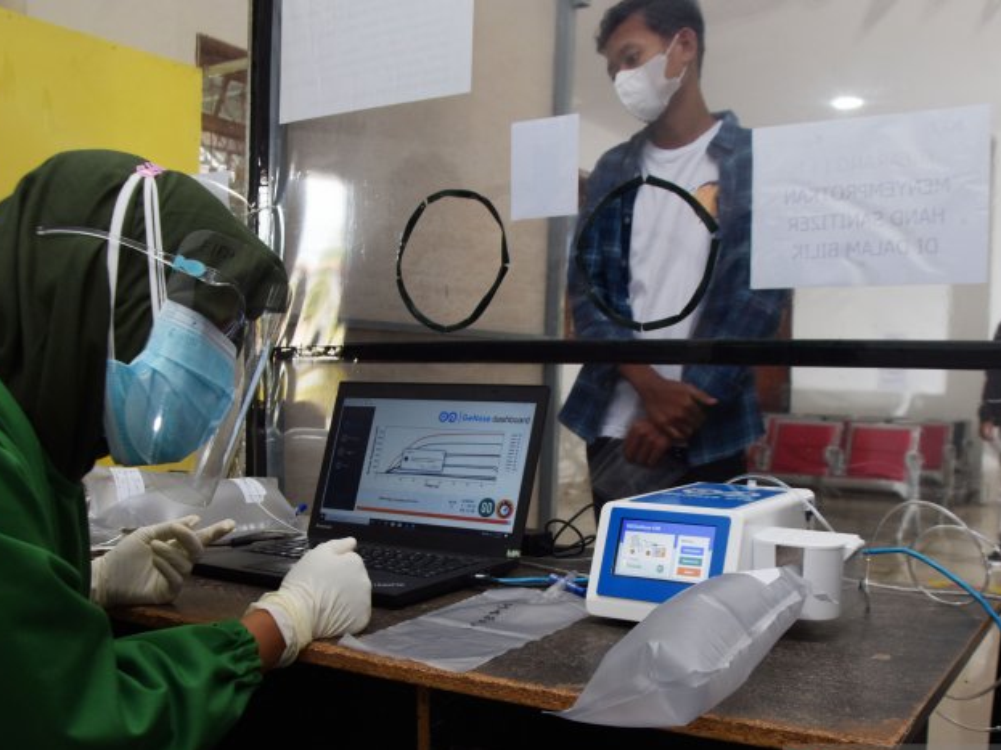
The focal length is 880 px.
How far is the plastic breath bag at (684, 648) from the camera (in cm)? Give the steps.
Endpoints: (608, 725), (788, 568)
Physical size ≈ 18.2 cm
Apparent size = √((788 − 608)² + (725 − 568)²) = 239 px
Distance = focal length × physical size / apparent size = 880 × 18.2 / 239 = 67.0 cm
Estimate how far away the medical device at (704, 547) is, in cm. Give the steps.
Endpoints: (594, 544), (864, 544)
Physical size ≈ 27.8 cm
Apparent size = 864 − 594 = 270 px
Distance = focal length × physical size / apparent size = 880 × 27.8 / 270 = 90.6 cm
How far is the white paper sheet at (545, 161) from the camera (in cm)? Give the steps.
Endpoints: (545, 117), (545, 219)
Physical size ≈ 16.7 cm
Apparent size = 219 − 117 = 102 px
Distance = focal length × physical size / apparent size = 880 × 16.7 / 102 = 144.1 cm
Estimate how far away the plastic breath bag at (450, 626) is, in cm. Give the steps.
Endpoints: (341, 644), (585, 609)
Physical size ≈ 25.6 cm
Apparent size = √((585 − 341)² + (644 − 609)²) = 246 px
Distance = focal length × physical size / apparent size = 880 × 25.6 / 246 = 91.6 cm
